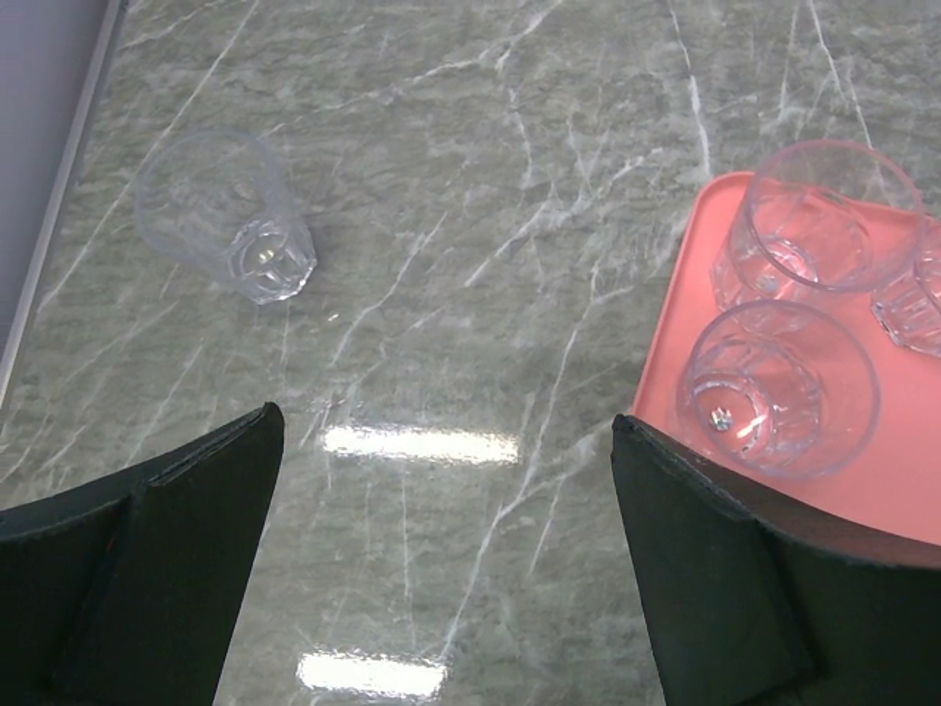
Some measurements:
- How far across, left or right, is the tray located at <890, 489> from the jaws?
- Approximately 9.7 inches right.
- Compute the depth of the tray located at <890, 489> in camera coordinates.
- About 12.8 inches.
